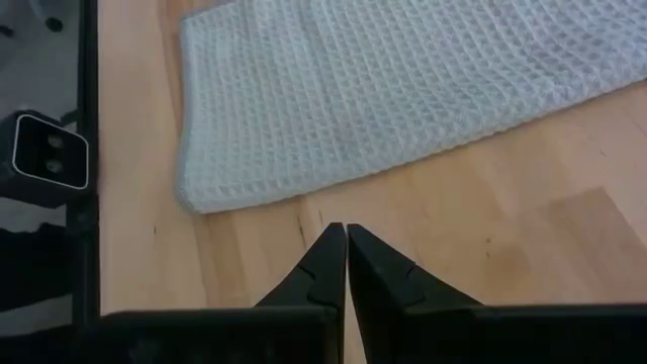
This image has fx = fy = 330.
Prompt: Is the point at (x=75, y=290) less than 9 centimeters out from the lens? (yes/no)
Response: No

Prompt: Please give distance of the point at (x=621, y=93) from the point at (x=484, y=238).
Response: It comes to 9.7 centimeters.

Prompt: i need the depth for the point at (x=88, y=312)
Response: Roughly 19.7 centimeters.

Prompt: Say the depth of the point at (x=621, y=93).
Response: The depth is 15.7 centimeters.

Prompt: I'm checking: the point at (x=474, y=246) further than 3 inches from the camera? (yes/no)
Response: Yes

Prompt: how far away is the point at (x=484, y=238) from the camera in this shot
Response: About 15.2 centimeters.

